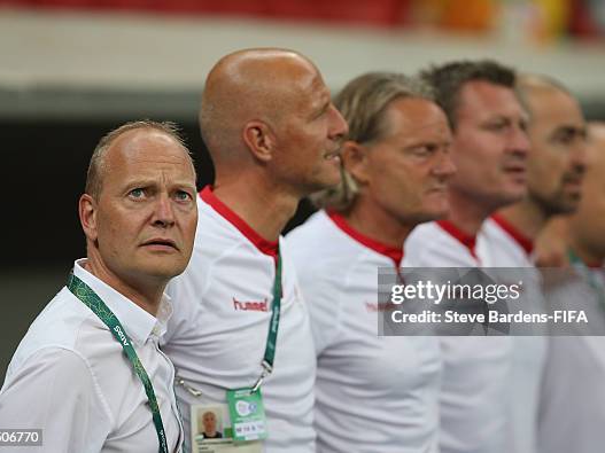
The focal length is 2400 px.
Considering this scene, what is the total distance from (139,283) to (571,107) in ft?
11.6

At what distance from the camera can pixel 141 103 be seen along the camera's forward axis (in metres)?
9.35

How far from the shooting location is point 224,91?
5.23 m

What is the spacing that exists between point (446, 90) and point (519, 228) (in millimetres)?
694

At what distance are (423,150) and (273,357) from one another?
3.85 feet

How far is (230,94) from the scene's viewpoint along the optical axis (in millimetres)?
5224

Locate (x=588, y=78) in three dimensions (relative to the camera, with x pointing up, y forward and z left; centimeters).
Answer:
(79, 1273, -152)

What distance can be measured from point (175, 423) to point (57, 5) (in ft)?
23.4

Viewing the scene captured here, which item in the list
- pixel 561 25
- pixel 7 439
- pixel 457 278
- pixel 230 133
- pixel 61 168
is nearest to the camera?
pixel 7 439

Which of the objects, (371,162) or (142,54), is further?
(142,54)

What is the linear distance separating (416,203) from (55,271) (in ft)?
14.4

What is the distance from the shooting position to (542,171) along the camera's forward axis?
7512 mm

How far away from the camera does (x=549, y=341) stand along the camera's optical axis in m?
7.38

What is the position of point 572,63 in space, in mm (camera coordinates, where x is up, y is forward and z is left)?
(907, 13344, -1501)

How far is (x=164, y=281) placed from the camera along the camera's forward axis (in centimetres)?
435

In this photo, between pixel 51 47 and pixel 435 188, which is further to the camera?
pixel 51 47

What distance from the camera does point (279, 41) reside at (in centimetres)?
1117

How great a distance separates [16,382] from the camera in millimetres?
3944

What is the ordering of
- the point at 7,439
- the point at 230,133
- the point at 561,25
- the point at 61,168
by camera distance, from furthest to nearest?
the point at 561,25 > the point at 61,168 > the point at 230,133 > the point at 7,439

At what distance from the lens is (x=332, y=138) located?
5.35m

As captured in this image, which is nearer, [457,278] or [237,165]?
[237,165]

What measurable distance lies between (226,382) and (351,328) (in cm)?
81

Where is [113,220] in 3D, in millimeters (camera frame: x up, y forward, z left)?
(10, 4244, 335)
